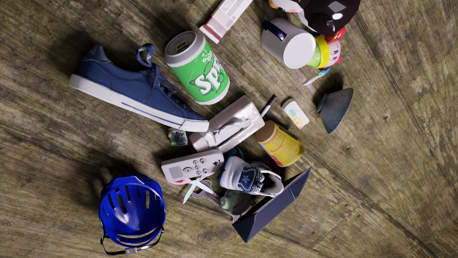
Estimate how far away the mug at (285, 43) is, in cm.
69.9
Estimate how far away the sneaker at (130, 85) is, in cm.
65.3
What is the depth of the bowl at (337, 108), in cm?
90.5
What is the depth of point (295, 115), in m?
0.900
